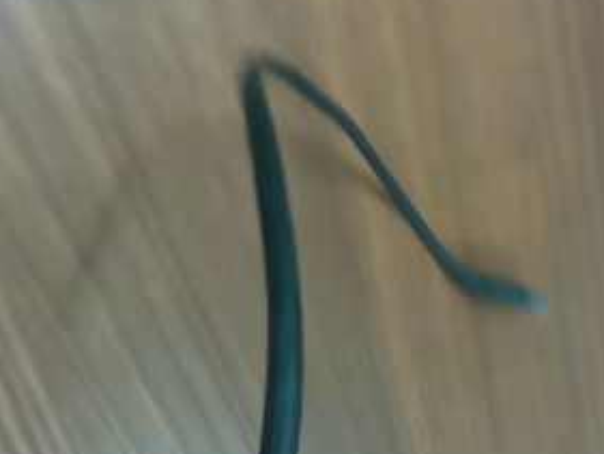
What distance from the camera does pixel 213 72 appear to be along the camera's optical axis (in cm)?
22.0

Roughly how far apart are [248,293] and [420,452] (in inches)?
4.85

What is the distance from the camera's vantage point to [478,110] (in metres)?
0.282

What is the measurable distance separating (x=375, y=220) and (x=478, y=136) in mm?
57

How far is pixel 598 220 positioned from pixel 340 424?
16.1cm

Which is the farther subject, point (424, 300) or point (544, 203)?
point (544, 203)

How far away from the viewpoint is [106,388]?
0.724 ft

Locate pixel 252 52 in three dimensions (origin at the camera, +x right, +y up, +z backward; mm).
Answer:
(-16, 55, -226)

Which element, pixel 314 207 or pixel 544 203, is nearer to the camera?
pixel 314 207

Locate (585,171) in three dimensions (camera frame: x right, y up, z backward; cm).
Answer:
(12.9, 2.5, -32.5)

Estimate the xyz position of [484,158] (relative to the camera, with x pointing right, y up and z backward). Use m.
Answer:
(0.074, 0.027, -0.289)

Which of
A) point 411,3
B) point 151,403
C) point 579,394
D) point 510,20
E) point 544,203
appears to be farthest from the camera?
point 579,394

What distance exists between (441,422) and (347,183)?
125mm

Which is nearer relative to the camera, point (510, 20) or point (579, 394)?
point (510, 20)

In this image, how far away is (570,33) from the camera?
0.986ft

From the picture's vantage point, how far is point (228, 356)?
243mm

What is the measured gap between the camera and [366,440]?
0.287 meters

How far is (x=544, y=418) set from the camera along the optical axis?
13.75 inches

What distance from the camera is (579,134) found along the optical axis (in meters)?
0.317

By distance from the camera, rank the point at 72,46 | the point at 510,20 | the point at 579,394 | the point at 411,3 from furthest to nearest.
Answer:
the point at 579,394
the point at 510,20
the point at 411,3
the point at 72,46

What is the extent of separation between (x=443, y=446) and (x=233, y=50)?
19.9 centimetres

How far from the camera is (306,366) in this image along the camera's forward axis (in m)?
0.262
